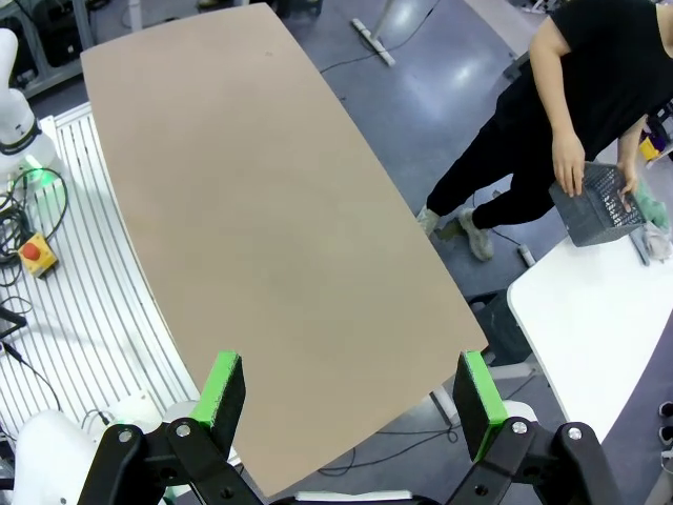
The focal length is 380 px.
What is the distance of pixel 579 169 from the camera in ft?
2.77

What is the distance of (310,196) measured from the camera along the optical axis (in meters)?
0.83

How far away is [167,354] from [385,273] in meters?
0.51

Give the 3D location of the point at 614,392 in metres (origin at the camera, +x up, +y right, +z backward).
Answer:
(-0.419, 0.882, -0.937)

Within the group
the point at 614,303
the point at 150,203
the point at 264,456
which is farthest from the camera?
the point at 614,303

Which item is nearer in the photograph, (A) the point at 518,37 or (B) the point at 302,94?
(B) the point at 302,94

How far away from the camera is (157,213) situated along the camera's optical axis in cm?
71.8

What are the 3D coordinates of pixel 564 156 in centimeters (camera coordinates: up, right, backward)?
(27.4, 59.1, -85.0)

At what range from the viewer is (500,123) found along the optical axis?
1.12m

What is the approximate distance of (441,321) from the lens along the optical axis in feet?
2.71

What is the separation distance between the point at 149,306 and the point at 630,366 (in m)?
1.46

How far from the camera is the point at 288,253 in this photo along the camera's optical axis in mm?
774

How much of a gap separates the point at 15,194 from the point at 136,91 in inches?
16.41

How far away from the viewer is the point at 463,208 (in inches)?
82.60

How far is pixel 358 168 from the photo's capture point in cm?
88.9

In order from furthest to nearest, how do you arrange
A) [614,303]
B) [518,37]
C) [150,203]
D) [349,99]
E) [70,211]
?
[518,37] > [349,99] > [614,303] > [70,211] > [150,203]

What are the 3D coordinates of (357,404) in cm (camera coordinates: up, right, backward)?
(-28.2, 3.8, -71.5)

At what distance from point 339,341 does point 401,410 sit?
19.5 cm

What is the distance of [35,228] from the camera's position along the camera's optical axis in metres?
0.74

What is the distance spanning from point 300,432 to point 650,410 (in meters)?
3.05

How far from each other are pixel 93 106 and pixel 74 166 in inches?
7.12

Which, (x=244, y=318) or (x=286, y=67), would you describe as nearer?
(x=244, y=318)

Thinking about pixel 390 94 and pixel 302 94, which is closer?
pixel 302 94
